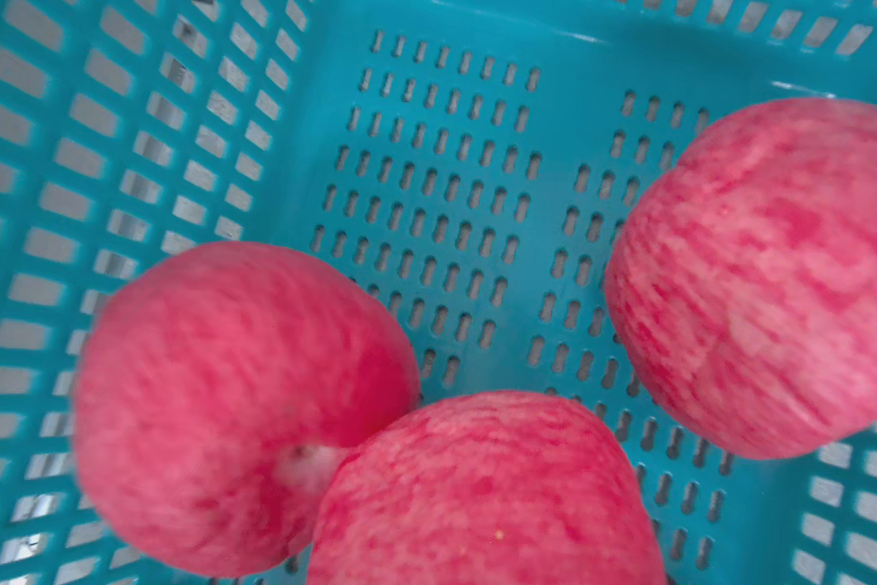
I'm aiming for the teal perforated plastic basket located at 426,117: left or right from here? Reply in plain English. From the hand's current position, the teal perforated plastic basket located at 426,117 is to the left.
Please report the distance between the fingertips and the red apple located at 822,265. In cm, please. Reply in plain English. Measured from the fingertips, the red apple located at 822,265 is 8.7cm away.
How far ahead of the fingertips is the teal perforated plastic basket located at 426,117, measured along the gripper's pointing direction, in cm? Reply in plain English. The along-axis distance from the fingertips to the teal perforated plastic basket located at 426,117 works out to 10.9cm.
